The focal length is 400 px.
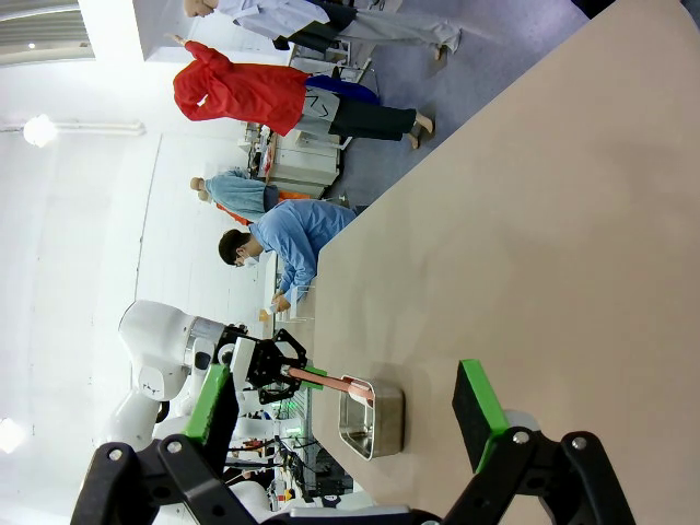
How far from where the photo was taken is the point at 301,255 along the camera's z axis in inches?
91.23

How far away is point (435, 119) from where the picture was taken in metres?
2.293

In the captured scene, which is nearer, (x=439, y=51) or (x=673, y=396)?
(x=673, y=396)

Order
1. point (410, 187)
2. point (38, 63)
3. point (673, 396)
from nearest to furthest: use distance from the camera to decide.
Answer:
1. point (673, 396)
2. point (410, 187)
3. point (38, 63)

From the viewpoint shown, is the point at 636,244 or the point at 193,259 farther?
the point at 193,259

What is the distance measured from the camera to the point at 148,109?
3.570 meters

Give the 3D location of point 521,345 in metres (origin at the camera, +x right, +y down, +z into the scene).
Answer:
(0.170, 0.075, 0.369)

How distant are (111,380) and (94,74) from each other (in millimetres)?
3024

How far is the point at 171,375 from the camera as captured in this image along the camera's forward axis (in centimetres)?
59.7

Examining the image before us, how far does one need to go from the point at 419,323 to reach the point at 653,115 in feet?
1.415

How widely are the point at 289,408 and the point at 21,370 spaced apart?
3.062 meters

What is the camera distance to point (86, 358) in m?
3.365

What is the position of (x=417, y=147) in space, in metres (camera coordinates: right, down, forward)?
(0.412, -0.767, 2.390)

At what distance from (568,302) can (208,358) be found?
483mm

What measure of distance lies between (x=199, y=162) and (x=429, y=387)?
167.18 inches

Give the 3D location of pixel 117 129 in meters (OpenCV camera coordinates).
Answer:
(-2.567, -1.538, 3.659)

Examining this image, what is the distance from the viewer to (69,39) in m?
2.577

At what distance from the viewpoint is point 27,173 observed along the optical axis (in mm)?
3306

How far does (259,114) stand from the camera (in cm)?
189.8

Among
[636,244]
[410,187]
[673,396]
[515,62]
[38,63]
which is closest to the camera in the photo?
[673,396]

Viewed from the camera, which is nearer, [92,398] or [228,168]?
[92,398]

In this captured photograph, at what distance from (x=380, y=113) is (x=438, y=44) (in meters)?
0.568

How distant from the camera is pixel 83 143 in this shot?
3606 millimetres
